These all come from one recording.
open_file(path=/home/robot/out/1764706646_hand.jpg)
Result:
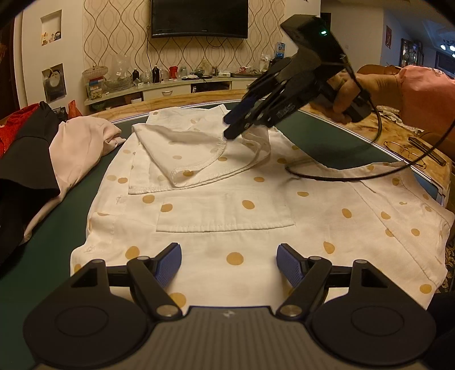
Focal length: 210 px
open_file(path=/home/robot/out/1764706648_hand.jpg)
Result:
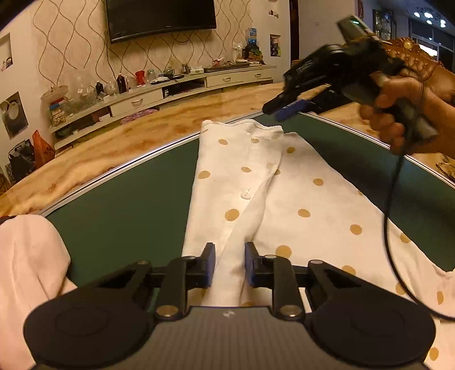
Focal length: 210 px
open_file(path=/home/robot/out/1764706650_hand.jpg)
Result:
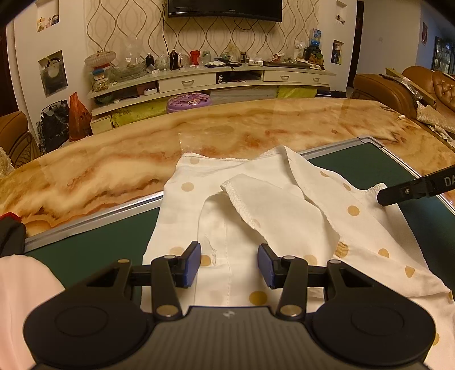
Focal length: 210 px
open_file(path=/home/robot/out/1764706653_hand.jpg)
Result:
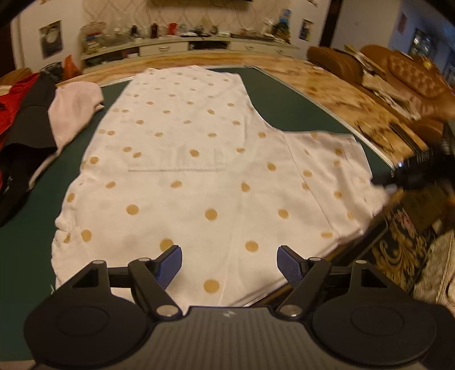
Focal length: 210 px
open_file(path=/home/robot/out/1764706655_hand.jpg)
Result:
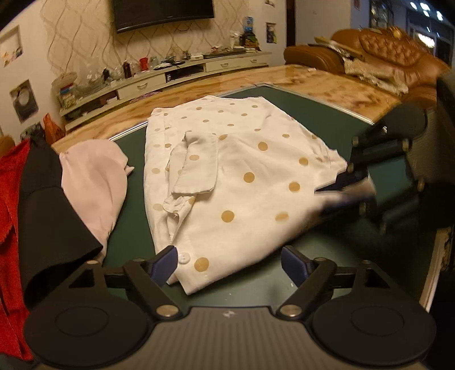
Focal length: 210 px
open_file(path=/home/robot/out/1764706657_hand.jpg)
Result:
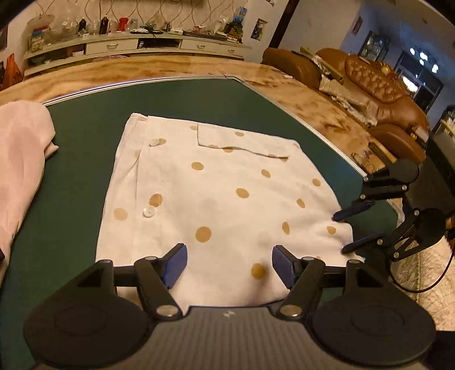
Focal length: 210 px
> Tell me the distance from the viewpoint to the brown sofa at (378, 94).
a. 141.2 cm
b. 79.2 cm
a. 141.2 cm
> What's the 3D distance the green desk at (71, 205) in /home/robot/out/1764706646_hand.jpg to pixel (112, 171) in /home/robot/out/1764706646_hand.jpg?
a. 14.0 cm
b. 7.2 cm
b. 7.2 cm
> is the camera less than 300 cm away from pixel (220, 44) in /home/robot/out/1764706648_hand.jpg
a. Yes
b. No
a. Yes
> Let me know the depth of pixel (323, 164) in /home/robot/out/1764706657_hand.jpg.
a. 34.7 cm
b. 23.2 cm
a. 34.7 cm
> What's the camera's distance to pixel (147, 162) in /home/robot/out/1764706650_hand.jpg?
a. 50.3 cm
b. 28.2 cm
b. 28.2 cm
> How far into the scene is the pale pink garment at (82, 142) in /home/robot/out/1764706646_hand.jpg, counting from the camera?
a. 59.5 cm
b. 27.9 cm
b. 27.9 cm
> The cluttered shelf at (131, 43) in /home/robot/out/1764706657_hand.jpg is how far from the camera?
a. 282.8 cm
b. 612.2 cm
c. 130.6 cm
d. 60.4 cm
c. 130.6 cm
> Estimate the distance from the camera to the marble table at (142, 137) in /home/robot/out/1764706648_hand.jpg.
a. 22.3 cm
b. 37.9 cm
b. 37.9 cm
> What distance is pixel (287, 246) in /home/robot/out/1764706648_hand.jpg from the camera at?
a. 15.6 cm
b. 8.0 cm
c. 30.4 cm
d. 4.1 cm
a. 15.6 cm
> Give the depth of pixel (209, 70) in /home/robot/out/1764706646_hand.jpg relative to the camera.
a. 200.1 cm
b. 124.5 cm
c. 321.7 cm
a. 200.1 cm
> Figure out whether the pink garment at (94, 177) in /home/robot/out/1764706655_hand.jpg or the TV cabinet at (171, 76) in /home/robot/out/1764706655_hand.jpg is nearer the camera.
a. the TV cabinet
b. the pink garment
b. the pink garment
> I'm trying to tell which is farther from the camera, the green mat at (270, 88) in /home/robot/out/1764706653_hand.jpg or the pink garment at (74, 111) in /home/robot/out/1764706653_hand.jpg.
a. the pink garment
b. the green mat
b. the green mat
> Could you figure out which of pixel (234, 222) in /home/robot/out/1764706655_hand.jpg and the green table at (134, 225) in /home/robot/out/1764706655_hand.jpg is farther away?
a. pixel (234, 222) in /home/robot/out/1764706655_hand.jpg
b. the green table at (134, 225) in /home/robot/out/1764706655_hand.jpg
b. the green table at (134, 225) in /home/robot/out/1764706655_hand.jpg
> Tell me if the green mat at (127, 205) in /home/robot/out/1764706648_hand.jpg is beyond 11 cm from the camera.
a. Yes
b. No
a. Yes
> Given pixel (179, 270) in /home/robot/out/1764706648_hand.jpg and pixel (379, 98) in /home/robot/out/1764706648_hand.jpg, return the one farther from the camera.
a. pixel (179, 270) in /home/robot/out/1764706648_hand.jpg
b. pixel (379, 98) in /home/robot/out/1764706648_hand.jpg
b. pixel (379, 98) in /home/robot/out/1764706648_hand.jpg
